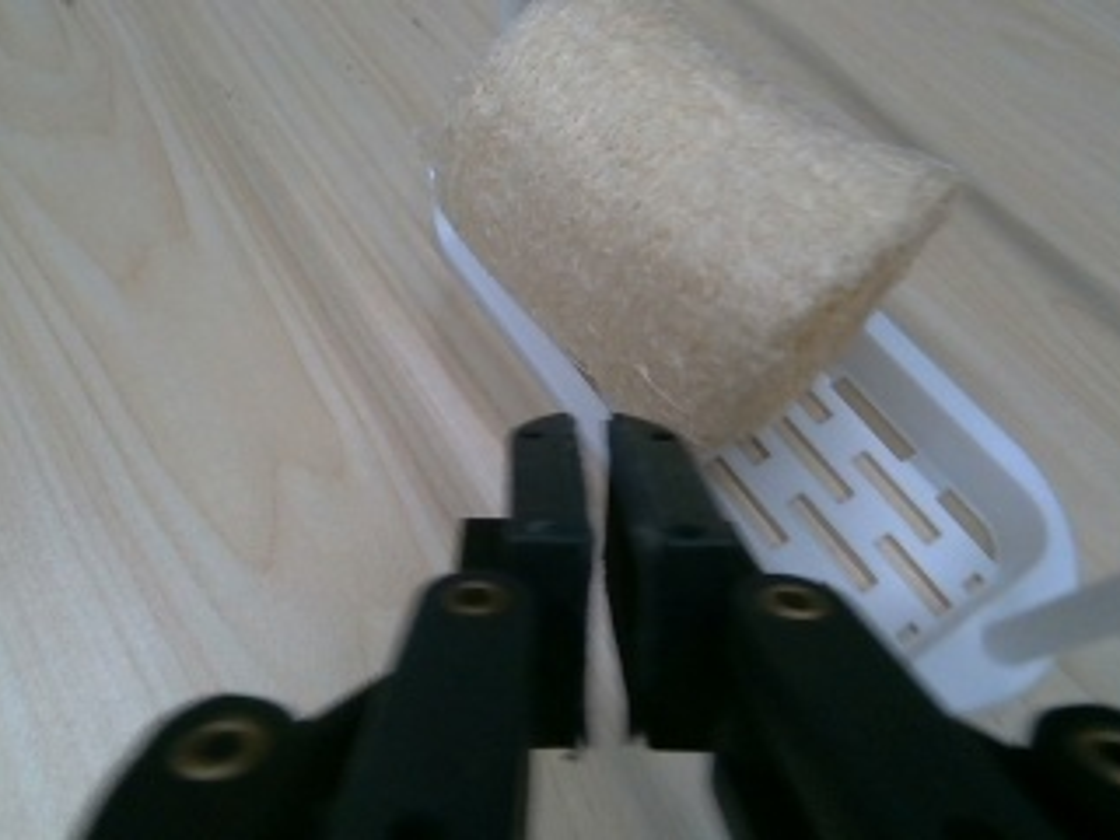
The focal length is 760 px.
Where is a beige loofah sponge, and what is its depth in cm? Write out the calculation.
Pixel: (698, 229)
Endpoints: (578, 366), (746, 79)
Size in pixels = sqrt((746 - 578)**2 + (366 - 79)**2) = 333 px
Real size ~ 5.7 cm
Distance from the camera = focal length * real size / size in pixels = 760 * 5.7 / 333 = 13.0 cm
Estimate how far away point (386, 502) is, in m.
0.16
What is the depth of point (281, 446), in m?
0.16
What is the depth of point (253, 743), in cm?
5.6
